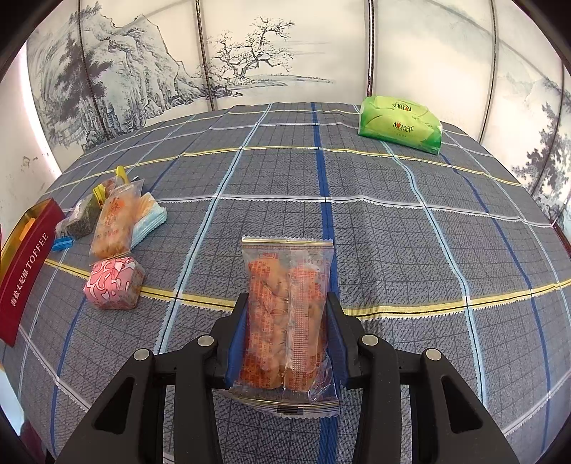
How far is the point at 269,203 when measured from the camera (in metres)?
0.20

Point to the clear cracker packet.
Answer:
(287, 321)

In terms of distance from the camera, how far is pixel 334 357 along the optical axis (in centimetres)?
8.2

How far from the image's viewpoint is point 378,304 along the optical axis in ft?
0.41

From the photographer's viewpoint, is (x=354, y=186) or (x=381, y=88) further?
(x=381, y=88)

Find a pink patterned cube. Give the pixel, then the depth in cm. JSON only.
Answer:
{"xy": [114, 283], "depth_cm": 11.5}

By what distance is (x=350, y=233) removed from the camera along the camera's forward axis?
166 millimetres

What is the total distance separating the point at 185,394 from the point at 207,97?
762 mm

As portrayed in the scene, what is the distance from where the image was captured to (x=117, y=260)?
0.423 ft

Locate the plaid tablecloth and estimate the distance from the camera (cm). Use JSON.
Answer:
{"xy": [410, 221], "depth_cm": 17.2}

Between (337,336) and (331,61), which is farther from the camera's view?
(331,61)

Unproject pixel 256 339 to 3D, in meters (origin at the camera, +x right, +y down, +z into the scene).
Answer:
(-0.015, 0.048, 0.100)

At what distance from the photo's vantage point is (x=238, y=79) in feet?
1.71

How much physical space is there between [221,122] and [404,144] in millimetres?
343

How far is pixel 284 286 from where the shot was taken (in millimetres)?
113

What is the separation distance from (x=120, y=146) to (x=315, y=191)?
557 millimetres

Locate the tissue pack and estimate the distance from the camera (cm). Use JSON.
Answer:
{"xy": [399, 125], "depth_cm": 25.9}

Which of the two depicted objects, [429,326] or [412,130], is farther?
[412,130]

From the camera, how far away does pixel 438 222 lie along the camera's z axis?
6.70 inches

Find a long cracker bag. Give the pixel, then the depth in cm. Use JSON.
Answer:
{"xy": [112, 221], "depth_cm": 14.7}

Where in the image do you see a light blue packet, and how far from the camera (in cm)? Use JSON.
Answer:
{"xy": [150, 220], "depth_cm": 17.5}

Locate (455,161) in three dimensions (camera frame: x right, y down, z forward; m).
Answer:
(0.273, -0.129, 0.260)

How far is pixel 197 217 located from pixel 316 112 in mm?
354
